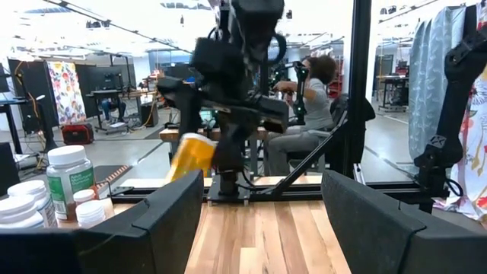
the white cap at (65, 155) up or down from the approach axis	down
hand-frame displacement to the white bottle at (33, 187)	0.31 m to the left, 0.12 m down, 0.20 m forward
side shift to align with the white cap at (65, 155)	0.29 m to the left
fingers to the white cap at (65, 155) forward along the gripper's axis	0.25 m
